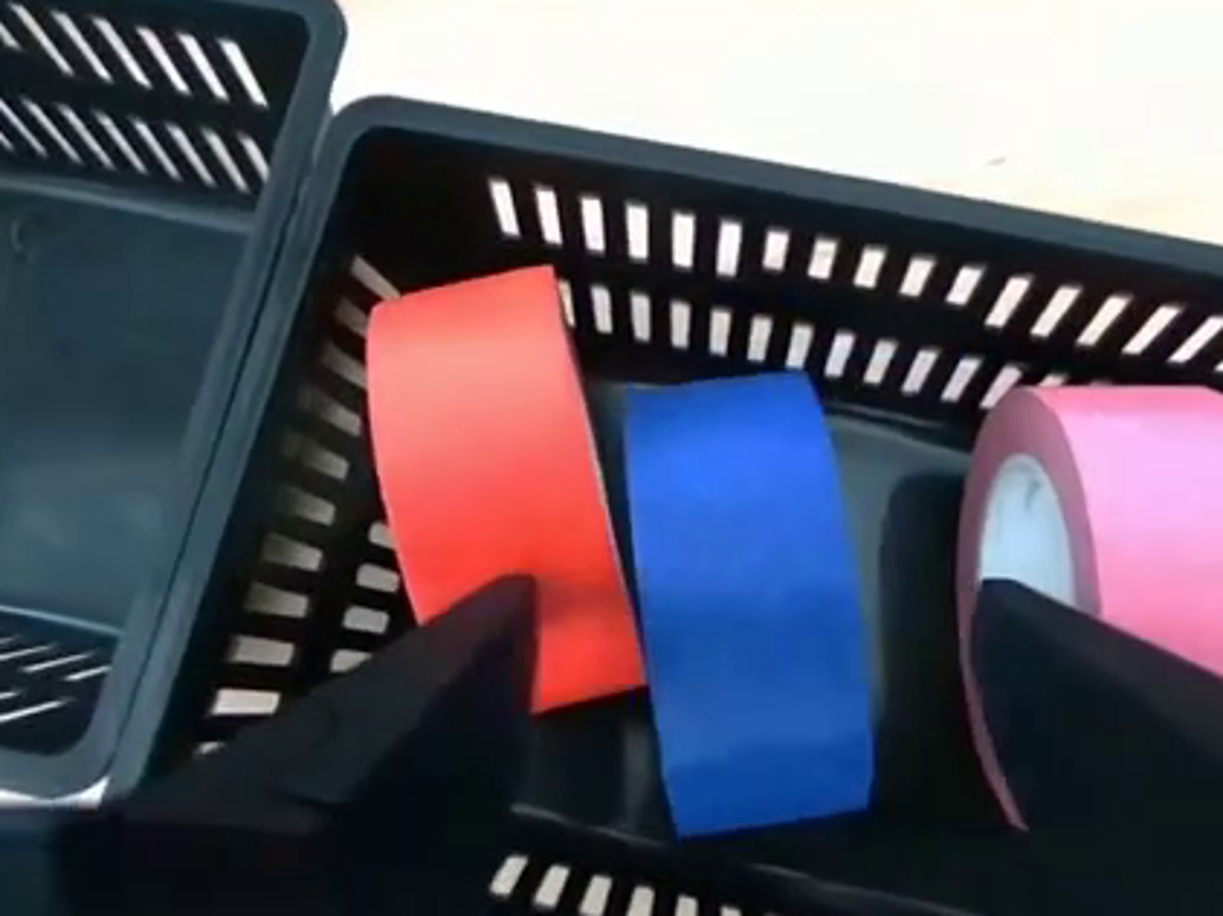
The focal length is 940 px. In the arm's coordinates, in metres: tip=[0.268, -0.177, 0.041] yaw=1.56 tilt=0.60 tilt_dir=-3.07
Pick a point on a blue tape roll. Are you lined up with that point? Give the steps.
Blue tape roll: pixel (754, 633)
Spot straight below the gripper: (766, 624)
Error right in the picture ≈ -0.001 m
Error up in the picture ≈ -0.001 m
Picture right, in the arm's axes = (cos(yaw), sin(yaw)) = (cos(1.56), sin(1.56)) = (0.011, 1.000)
Picture up, in the arm's axes = (-sin(yaw), cos(yaw)) = (-1.000, 0.011)
Move = error right · picture right + error up · picture up = -0.001 · (0.011, 1.000) + (-0.001) · (-1.000, 0.011) = (0.001, -0.001) m
Goal = tip + move = (0.268, -0.177) + (0.001, -0.001) = (0.269, -0.178) m
Distance to move = √(0.001² + (-0.001)²) = 0.001 m
Lined up (within 0.02 m)? 0.001 < 0.02, so yes
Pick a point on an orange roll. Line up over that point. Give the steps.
Orange roll: pixel (485, 453)
Spot straight below the gripper: (766, 624)
Error right in the picture ≈ -0.032 m
Error up in the picture ≈ 0.020 m
Picture right, in the arm's axes = (cos(yaw), sin(yaw)) = (cos(1.56), sin(1.56)) = (0.011, 1.000)
Picture up, in the arm's axes = (-sin(yaw), cos(yaw)) = (-1.000, 0.011)
Move = error right · picture right + error up · picture up = -0.032 · (0.011, 1.000) + 0.020 · (-1.000, 0.011) = (-0.020, -0.032) m
Goal = tip + move = (0.268, -0.177) + (-0.020, -0.032) = (0.248, -0.209) m
Distance to move = √((-0.020)² + (-0.032)²) = 0.038 m
Lined up to begin with (within 0.02 m)? 0.038 ≥ 0.02, so no
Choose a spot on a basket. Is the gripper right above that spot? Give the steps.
Basket: pixel (39, 111)
Spot straight below the gripper: (766, 624)
Error right in the picture ≈ -0.128 m
Error up in the picture ≈ 0.094 m
Picture right, in the arm's axes = (cos(yaw), sin(yaw)) = (cos(1.56), sin(1.56)) = (0.011, 1.000)
Picture up, in the arm's axes = (-sin(yaw), cos(yaw)) = (-1.000, 0.011)
Move = error right · picture right + error up · picture up = -0.128 · (0.011, 1.000) + 0.094 · (-1.000, 0.011) = (-0.095, -0.127) m
Goal = tip + move = (0.268, -0.177) + (-0.095, -0.127) = (0.173, -0.304) m
Distance to move = √((-0.095)² + (-0.127)²) = 0.159 m
Lined up (within 0.02 m)? 0.159 ≥ 0.02, so no
